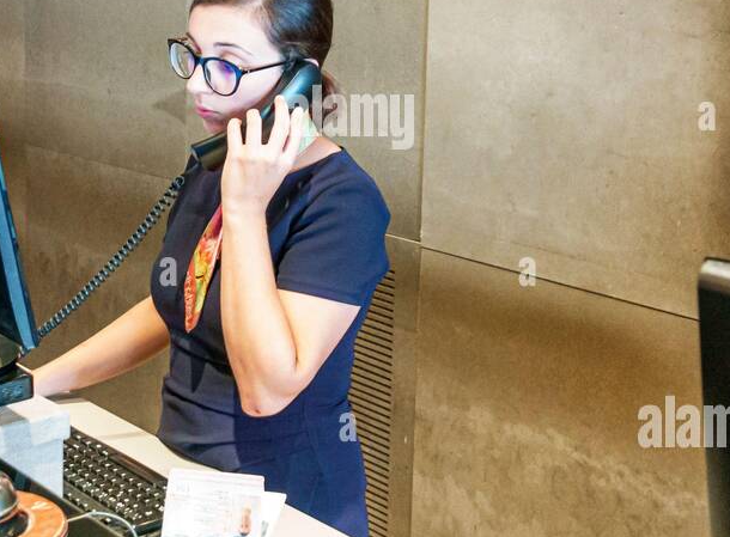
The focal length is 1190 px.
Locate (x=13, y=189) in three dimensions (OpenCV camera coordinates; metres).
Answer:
(-1.57, -0.35, 5.28)

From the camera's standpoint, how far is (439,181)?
325cm

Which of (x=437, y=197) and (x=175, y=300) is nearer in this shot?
(x=175, y=300)

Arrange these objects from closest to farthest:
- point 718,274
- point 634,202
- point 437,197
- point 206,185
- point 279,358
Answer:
point 718,274, point 279,358, point 206,185, point 634,202, point 437,197

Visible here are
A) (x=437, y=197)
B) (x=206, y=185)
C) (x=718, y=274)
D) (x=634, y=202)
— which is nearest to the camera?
(x=718, y=274)

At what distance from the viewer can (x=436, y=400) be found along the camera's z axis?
334cm

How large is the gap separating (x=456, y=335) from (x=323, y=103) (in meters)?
1.21

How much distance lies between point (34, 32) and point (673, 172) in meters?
3.26

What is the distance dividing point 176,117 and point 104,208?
680 mm

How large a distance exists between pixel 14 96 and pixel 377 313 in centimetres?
250

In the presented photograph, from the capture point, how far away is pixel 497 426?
3167 millimetres

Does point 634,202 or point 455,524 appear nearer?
point 634,202

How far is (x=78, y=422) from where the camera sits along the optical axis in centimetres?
213

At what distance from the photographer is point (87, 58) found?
15.3 feet

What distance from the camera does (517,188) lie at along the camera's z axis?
3036 mm

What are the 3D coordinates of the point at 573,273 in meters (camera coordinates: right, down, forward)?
(0.51, 0.01, 2.92)

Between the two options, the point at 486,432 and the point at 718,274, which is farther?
the point at 486,432

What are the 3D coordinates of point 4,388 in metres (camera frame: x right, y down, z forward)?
(-0.58, 0.19, 1.91)

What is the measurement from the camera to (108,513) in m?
1.69

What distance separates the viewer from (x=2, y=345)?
205 centimetres

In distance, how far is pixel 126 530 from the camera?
5.34ft

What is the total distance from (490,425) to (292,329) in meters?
1.41

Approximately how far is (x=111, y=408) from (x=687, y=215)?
2.71 metres
